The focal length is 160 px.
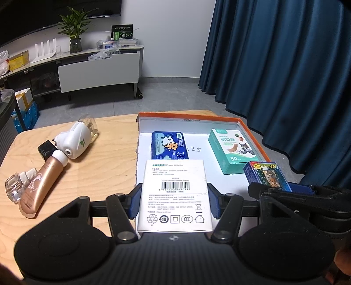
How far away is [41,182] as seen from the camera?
191 millimetres

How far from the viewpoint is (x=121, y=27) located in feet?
3.576

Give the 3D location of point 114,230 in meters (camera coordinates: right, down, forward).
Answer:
(-0.027, 0.035, 0.062)

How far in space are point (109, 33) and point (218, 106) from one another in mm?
1263

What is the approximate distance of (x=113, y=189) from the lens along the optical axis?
0.782 feet

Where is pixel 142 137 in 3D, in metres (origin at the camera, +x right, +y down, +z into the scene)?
(-0.068, -0.025, 0.338)

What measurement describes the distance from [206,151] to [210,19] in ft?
5.650

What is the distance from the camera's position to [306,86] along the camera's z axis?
70.5 centimetres

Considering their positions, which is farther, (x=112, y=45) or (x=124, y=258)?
(x=112, y=45)

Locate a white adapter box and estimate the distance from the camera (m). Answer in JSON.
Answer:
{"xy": [176, 195], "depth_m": 0.135}

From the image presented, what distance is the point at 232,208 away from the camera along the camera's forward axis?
0.272 ft

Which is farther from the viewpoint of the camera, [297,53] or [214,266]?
[297,53]

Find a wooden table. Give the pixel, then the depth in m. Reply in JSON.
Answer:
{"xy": [105, 175], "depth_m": 0.256}

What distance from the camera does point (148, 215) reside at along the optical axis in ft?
0.401

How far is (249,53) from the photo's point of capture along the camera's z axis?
1.036 m

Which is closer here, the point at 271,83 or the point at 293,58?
the point at 293,58

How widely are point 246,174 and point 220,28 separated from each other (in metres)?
1.583

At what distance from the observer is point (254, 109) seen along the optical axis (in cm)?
116.5

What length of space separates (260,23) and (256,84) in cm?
52.0

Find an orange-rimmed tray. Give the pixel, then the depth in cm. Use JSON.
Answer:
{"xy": [200, 161], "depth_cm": 16.3}
